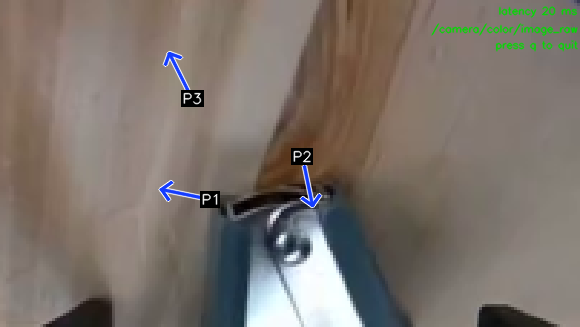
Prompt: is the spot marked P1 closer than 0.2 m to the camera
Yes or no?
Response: yes

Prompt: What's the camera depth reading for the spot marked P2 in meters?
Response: 0.086 m from the camera.

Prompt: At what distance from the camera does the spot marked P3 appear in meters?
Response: 0.080 m, roughly.

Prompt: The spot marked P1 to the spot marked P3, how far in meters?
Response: About 0.021 m.

